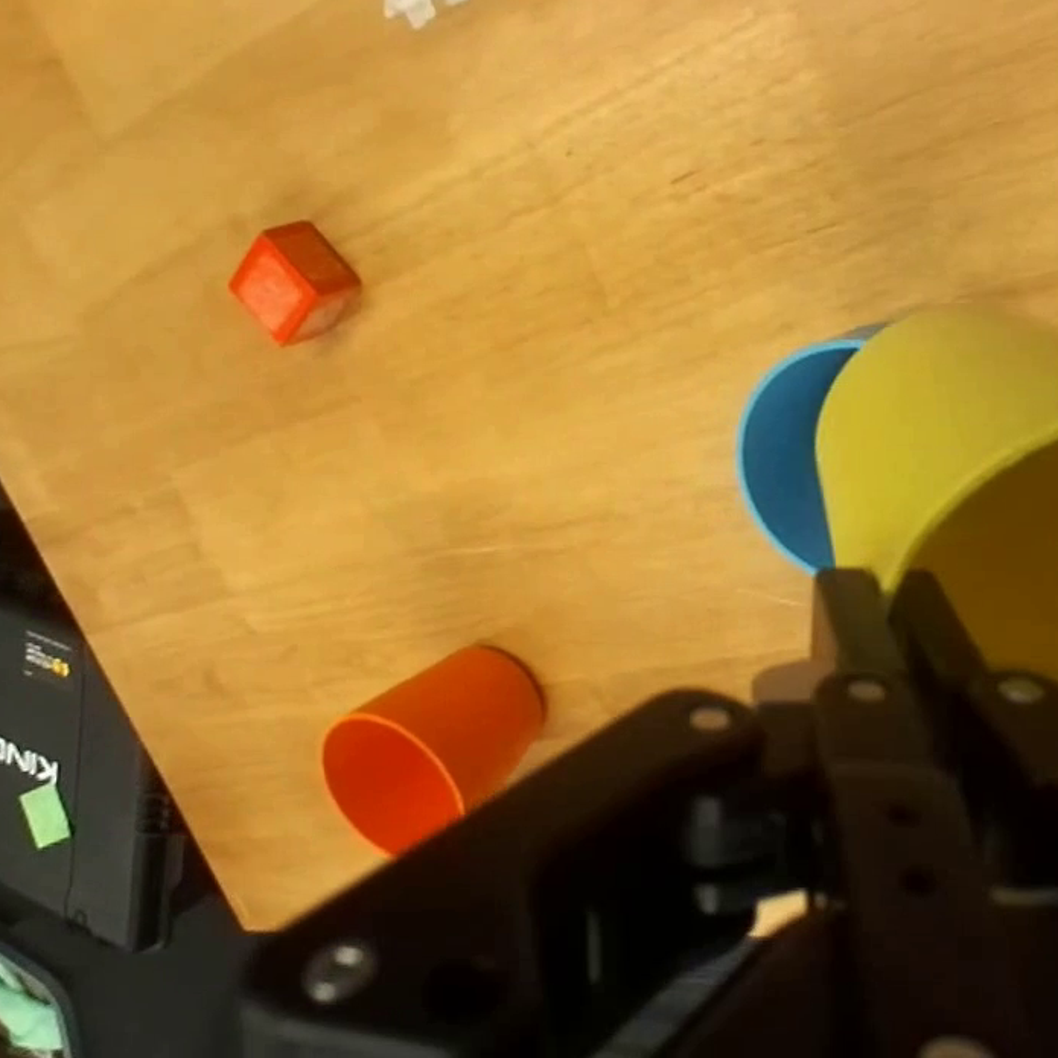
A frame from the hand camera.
If a pointer landed on the yellow cup seen at x=985, y=420 when it was meant for the orange cup seen at x=481, y=708, which direction would correct it, right or left?
left

If you ran a tape measure from the lens to each object, which of the orange cup seen at x=481, y=708 or the yellow cup seen at x=985, y=420 would give the smaller reading?
the yellow cup

If the red block seen at x=296, y=283 were nudged slightly to the right from the camera's view, would the red block seen at x=296, y=283 and the yellow cup seen at x=985, y=420 end up further apart or closer together?
closer together

To list the red block seen at x=296, y=283 ahead of the blue cup seen at x=780, y=465 when naming things across the image from one edge to the other, which edge, right or left, do you begin at?
left

If I push the blue cup seen at x=780, y=465 from its left side, will it move toward the centre or away from the centre of the photo?
away from the centre

